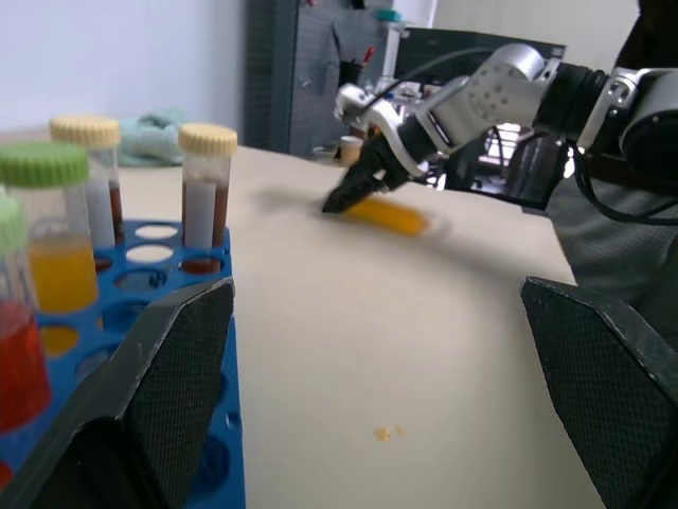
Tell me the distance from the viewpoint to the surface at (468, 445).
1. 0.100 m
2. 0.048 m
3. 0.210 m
3
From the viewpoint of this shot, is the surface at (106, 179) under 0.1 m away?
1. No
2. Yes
1
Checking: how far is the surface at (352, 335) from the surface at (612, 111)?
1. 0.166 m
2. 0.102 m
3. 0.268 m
3
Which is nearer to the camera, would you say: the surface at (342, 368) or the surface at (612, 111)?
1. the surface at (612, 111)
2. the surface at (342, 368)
2
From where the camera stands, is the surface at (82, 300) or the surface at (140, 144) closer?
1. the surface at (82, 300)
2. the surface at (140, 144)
1
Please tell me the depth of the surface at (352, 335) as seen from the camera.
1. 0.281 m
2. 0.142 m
1
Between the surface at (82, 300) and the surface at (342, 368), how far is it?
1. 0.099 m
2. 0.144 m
2
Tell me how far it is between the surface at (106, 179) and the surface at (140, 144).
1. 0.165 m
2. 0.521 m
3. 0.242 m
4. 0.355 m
4
